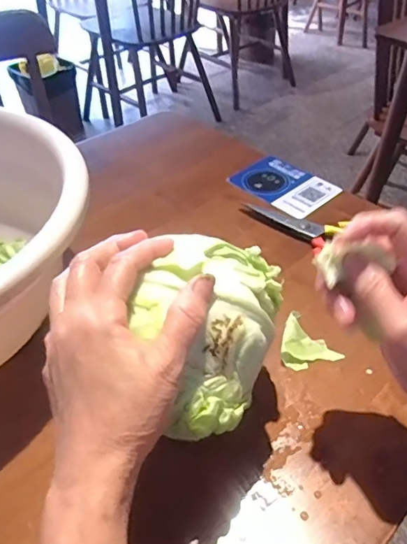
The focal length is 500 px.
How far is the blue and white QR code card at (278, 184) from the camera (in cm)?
64.3
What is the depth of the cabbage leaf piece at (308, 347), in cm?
43.8
